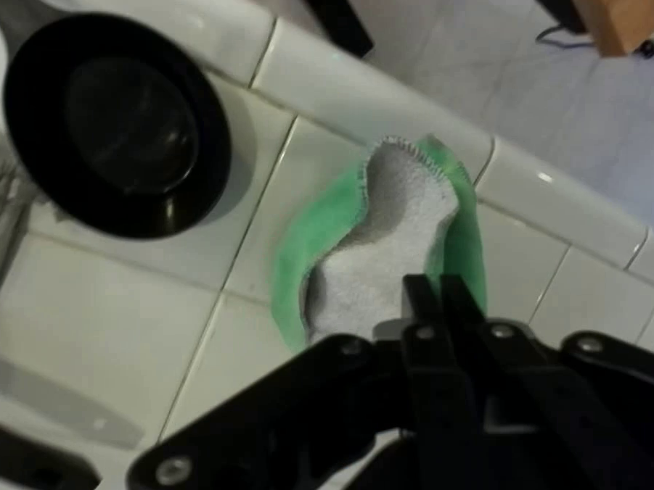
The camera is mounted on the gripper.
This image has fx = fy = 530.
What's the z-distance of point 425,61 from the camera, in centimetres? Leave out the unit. 131.9
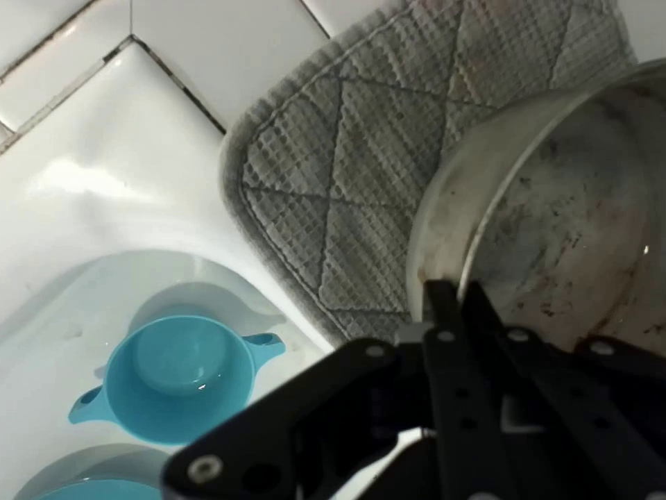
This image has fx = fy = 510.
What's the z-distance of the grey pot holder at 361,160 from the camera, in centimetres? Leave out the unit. 20.7
